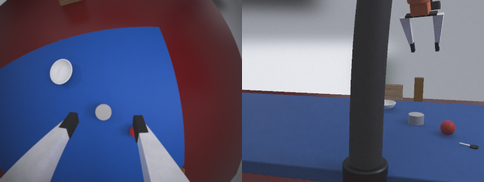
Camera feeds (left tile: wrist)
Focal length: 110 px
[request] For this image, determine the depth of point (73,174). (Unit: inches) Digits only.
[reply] 11.5
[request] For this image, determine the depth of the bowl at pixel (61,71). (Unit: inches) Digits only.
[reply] 12.6
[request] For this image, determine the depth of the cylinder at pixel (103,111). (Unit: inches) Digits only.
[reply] 11.7
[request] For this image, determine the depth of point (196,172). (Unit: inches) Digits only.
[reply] 50.9
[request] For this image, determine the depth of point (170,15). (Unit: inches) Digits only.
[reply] 58.9
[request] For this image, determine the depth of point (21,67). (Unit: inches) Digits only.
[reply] 12.0
